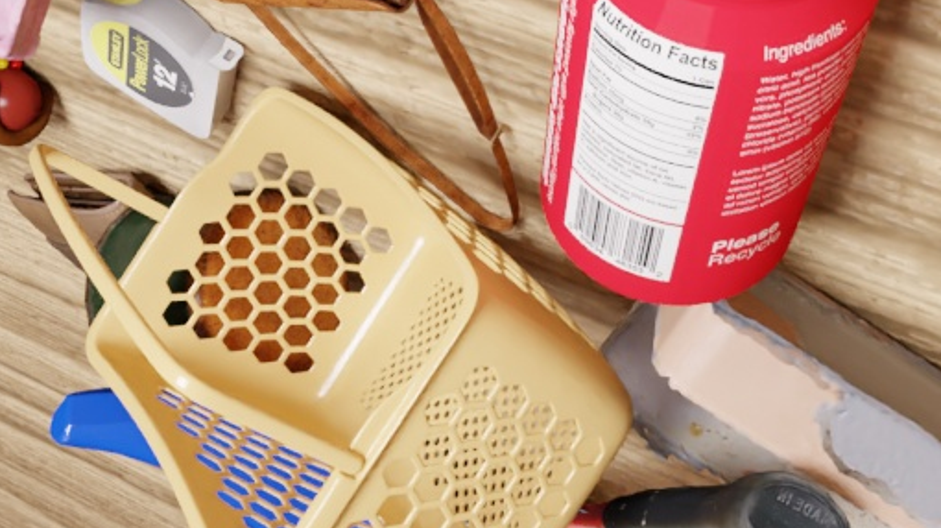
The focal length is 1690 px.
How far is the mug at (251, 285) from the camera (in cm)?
71.6
